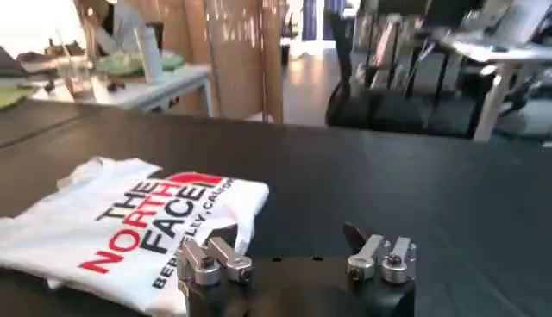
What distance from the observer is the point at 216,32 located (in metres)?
2.152

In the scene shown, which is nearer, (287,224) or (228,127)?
(287,224)

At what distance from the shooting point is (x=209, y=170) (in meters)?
0.434

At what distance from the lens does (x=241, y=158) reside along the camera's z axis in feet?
1.505

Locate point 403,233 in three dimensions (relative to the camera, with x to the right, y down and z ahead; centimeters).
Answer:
(14.0, 8.0, 31.4)

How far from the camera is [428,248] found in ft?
0.973

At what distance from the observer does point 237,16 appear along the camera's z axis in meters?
2.233

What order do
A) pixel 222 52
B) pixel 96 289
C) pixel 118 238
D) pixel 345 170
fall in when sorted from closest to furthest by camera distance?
1. pixel 96 289
2. pixel 118 238
3. pixel 345 170
4. pixel 222 52

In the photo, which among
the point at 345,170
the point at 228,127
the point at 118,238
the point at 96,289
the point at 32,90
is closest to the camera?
the point at 96,289

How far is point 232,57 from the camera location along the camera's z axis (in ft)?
7.657

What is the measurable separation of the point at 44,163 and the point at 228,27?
2.033m

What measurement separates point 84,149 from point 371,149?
1.644ft

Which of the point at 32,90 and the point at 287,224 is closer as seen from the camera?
the point at 287,224

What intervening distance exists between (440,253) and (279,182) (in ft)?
0.696

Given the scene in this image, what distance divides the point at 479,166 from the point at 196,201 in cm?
40.5

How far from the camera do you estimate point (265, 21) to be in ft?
7.504

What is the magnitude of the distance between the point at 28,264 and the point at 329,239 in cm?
30.0

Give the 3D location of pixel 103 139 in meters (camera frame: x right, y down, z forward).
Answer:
(-0.333, -0.044, 0.531)

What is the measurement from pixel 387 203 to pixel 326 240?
103 mm

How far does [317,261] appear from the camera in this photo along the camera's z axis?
5.37 inches

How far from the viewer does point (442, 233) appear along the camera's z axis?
1.025ft

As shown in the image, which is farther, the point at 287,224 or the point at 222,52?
the point at 222,52

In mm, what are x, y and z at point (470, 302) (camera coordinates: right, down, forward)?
(170, 124, 246)
